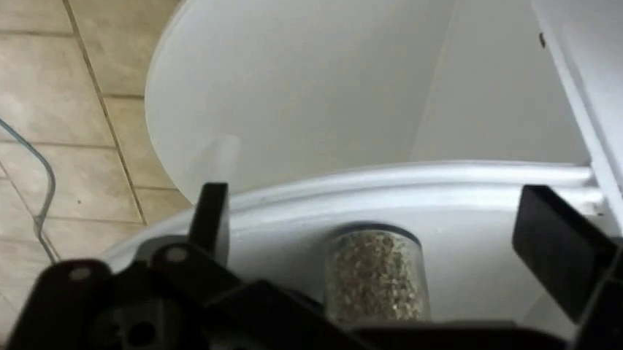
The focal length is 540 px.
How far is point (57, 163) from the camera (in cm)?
129.7
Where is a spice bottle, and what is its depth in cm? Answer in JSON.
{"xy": [380, 280], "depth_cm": 22.4}
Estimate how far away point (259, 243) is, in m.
0.26
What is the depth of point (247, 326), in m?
0.09
